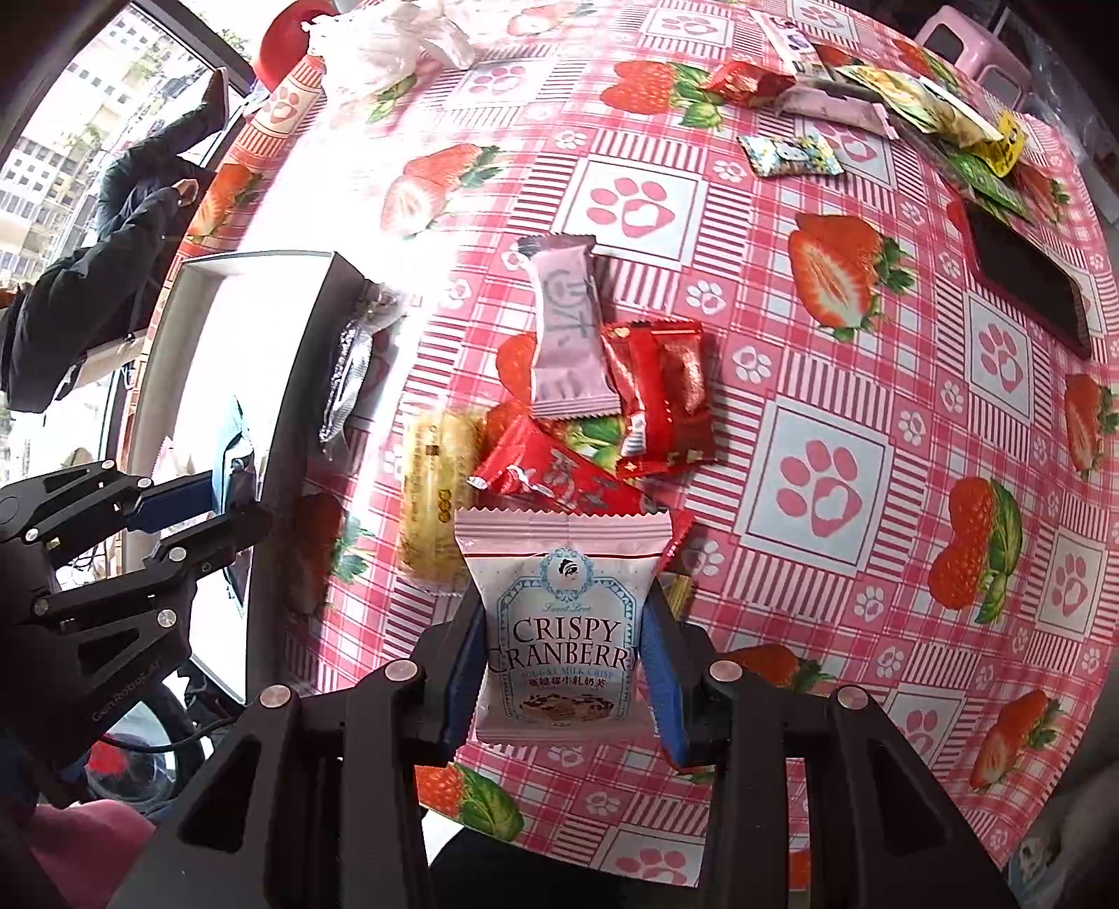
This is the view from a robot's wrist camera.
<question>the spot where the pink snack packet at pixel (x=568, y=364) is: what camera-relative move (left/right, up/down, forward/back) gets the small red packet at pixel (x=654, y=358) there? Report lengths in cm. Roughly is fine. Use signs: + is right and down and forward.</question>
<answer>-4, 0, 1</answer>
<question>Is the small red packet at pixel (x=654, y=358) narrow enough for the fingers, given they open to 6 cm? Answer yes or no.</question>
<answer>Yes.</answer>
